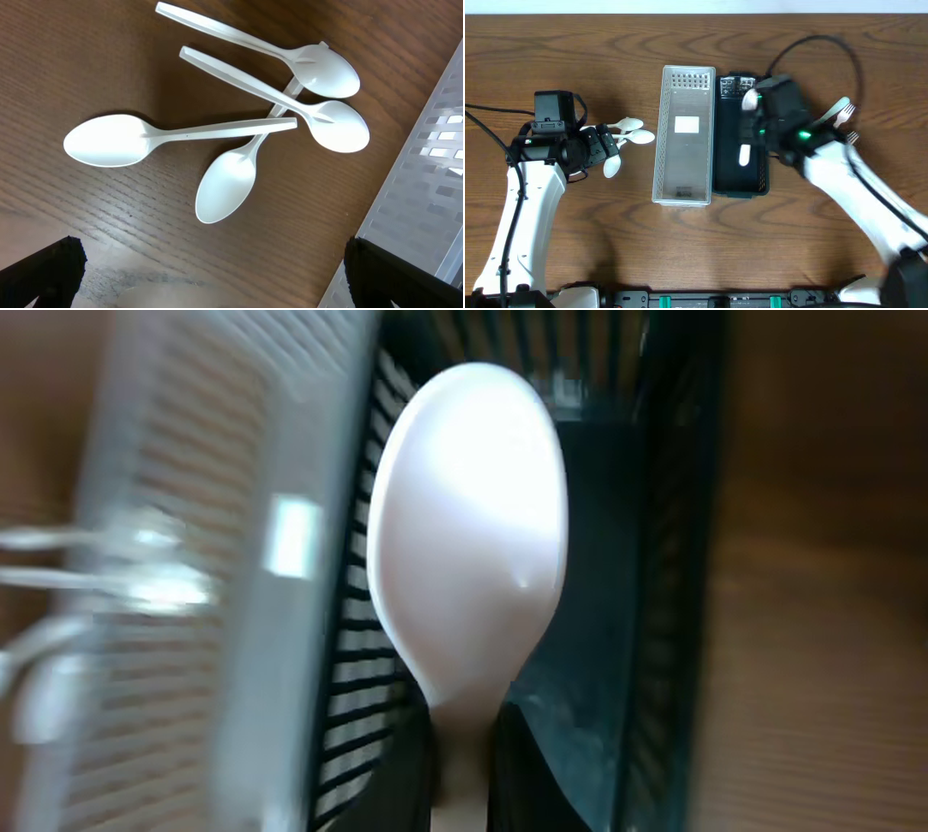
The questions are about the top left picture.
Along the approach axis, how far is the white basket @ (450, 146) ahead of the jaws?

The along-axis distance from the fingertips to the white basket @ (450, 146) works out to 104 mm.

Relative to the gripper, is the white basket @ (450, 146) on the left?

no

